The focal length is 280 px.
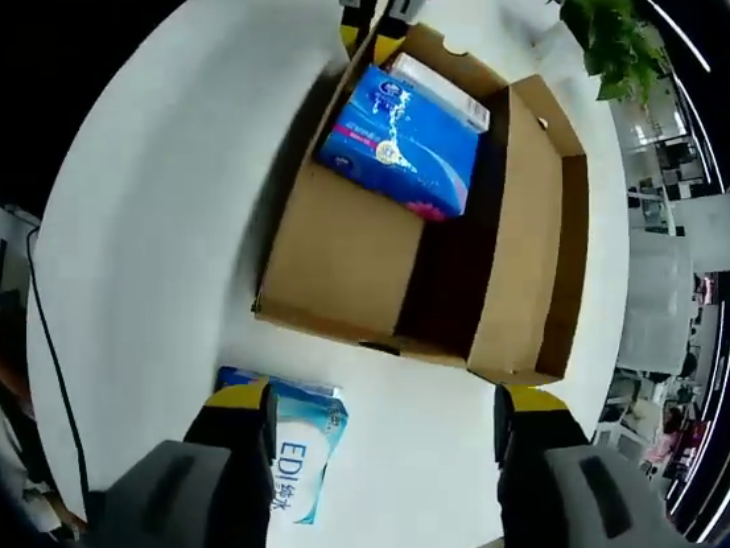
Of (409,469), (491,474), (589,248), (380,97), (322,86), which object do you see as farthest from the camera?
(589,248)

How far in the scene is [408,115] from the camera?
20.9 cm

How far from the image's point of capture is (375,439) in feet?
0.871

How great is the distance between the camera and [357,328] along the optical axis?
24.4 cm

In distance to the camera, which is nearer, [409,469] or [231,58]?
[231,58]

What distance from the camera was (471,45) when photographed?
1.085ft

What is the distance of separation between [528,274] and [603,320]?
1.620ft

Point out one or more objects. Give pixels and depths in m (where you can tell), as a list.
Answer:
- white printed carton [444,89]: 0.218 m
- blue soft pack [405,139]: 0.207 m
- potted plant [605,7]
- dark cable [52,349]
- cardboard shoe box [341,251]: 0.250 m

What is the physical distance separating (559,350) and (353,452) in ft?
0.848

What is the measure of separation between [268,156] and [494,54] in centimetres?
45.6

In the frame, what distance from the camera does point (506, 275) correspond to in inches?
8.51

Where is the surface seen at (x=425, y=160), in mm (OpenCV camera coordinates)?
(51, -94, 215)

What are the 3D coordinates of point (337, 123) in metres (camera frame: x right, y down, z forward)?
(-0.022, -0.114, 0.189)

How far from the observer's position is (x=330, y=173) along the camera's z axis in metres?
0.246

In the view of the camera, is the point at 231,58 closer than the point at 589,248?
Yes

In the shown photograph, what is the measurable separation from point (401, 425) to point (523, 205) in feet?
0.865

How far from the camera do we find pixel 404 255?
0.896 ft

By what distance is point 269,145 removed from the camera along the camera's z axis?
0.228 metres
